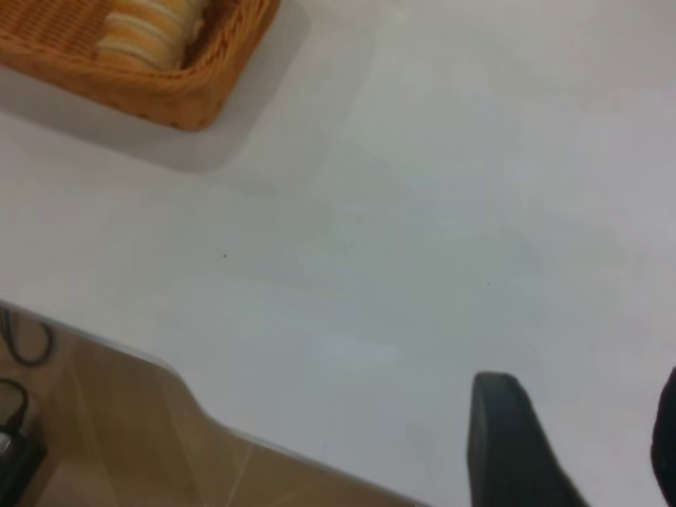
the wooden floor at (128, 443) depth estimate: 51.0 inches
pixel (569, 50) range from camera: 22.7 inches
depth at the bread: 19.0 inches
pixel (570, 449) to pixel (313, 412) straight line: 6.6 inches
the basket at (157, 89) distance from lens: 16.4 inches
